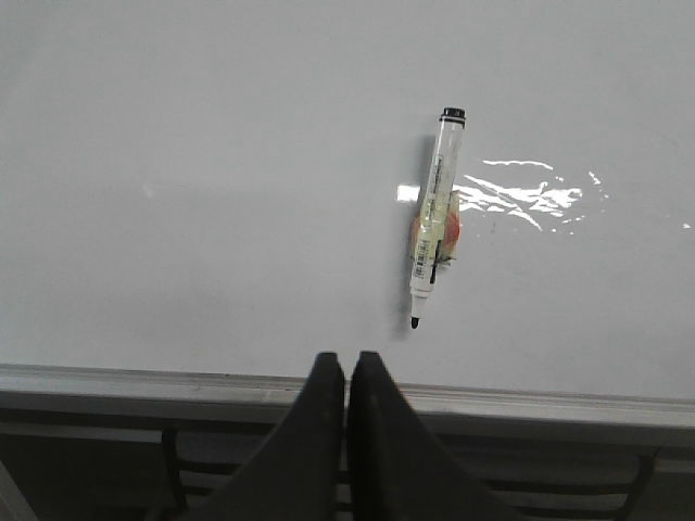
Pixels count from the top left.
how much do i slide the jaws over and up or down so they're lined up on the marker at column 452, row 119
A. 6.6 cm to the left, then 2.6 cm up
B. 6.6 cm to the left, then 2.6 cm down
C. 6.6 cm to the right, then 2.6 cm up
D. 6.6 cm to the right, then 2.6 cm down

C

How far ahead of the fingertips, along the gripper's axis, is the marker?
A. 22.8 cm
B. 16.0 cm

A

